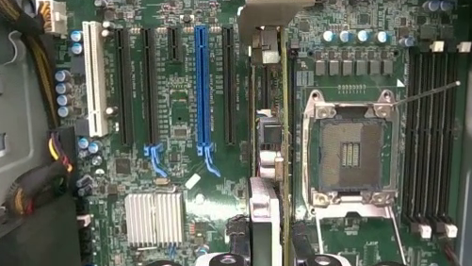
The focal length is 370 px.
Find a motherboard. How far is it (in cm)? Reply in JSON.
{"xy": [168, 104], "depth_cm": 29.1}
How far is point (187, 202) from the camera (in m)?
0.301
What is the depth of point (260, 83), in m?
0.284
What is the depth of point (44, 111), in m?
0.283
